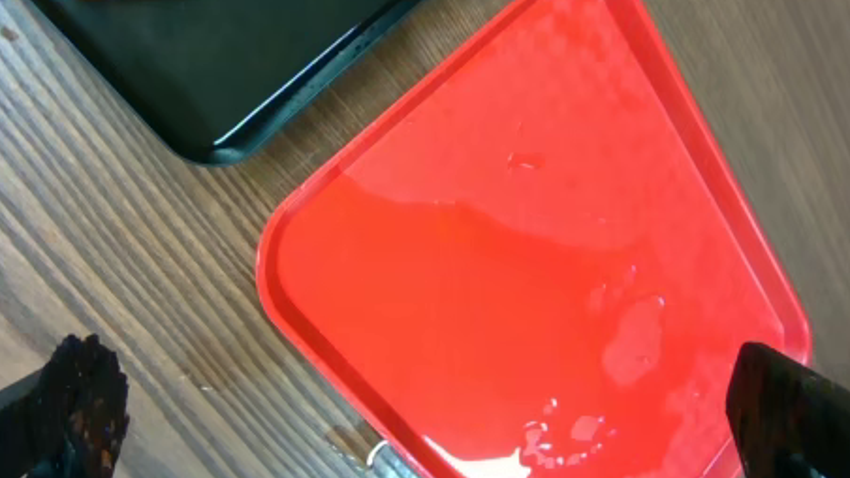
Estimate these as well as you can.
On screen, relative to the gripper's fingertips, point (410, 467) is lower.
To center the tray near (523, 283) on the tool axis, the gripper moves 6.3 cm right and 16.8 cm down.
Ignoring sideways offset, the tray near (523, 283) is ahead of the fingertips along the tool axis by 24.5 cm.
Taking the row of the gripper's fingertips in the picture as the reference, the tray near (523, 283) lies above it.
